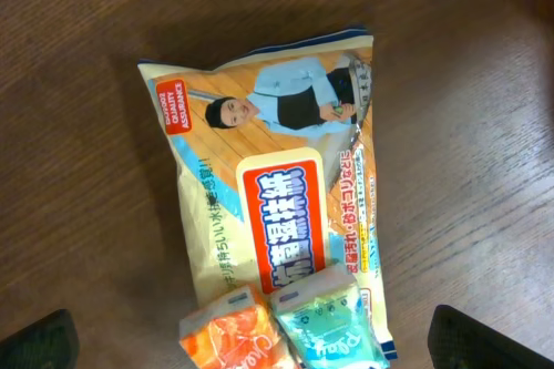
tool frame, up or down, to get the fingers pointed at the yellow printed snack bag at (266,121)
up

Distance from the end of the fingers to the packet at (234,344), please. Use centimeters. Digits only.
12.9

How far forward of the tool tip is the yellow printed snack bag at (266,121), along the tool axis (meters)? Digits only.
0.126

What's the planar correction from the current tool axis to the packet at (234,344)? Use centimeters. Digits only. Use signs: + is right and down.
-1.2, 9.8

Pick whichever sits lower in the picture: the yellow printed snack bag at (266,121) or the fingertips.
the fingertips

